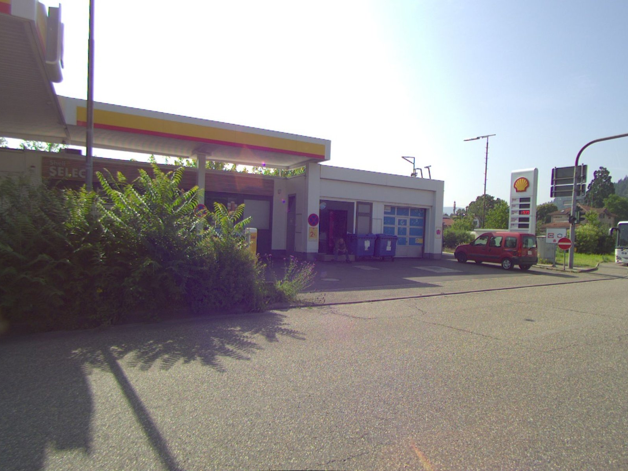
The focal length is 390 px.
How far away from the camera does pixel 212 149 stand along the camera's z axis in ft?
56.9

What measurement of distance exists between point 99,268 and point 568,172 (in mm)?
22853

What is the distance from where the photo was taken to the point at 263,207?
19.7 m

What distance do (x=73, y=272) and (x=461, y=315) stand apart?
22.9 ft

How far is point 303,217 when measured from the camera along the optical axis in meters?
18.2

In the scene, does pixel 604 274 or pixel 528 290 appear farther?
pixel 604 274

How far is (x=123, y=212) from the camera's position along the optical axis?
675cm

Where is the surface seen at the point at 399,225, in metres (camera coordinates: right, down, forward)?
(4.80, -0.52, 21.89)

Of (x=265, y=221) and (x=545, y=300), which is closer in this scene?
(x=545, y=300)

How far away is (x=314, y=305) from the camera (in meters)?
8.18

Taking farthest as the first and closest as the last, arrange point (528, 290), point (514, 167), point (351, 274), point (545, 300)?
point (514, 167), point (351, 274), point (528, 290), point (545, 300)

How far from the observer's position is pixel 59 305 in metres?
6.17

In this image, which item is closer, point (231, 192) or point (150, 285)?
point (150, 285)

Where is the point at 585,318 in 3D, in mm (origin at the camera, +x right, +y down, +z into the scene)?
(5285, 1553, 7658)

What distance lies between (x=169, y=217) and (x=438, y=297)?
669 cm

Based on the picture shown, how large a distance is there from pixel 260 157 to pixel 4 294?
14.7 meters

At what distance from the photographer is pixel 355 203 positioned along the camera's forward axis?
1991 cm

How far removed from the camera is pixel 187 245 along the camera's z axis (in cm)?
695

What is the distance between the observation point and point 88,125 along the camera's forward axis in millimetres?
6856

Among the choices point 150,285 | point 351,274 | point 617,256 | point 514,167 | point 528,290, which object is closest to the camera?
point 150,285

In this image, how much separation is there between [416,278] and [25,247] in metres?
11.0

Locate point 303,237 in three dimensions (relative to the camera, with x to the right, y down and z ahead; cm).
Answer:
(-52, 10, 1828)

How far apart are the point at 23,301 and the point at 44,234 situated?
1.05 metres
